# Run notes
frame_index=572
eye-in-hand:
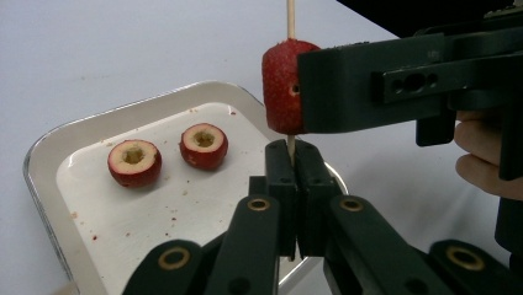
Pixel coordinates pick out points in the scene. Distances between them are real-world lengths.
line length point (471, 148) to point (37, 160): 22.6 centimetres
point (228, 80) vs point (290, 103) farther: point (228, 80)
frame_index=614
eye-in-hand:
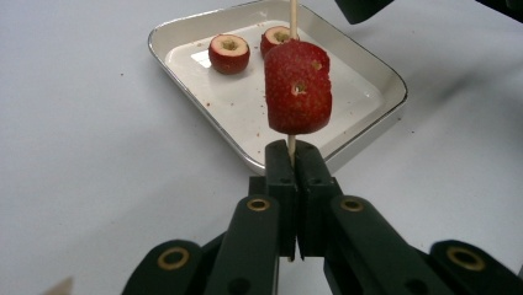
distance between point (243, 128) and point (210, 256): 11.2 centimetres
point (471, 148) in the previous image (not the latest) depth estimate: 12.8 centimetres
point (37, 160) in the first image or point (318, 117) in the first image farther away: point (37, 160) in the first image
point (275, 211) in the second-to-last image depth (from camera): 6.5 centimetres
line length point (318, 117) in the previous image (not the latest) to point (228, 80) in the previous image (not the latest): 19.0 centimetres
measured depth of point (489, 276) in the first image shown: 4.8 centimetres
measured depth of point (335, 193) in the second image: 7.4 centimetres
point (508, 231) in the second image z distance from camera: 16.2 centimetres
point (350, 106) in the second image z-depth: 20.0 centimetres
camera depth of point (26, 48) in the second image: 17.8 centimetres
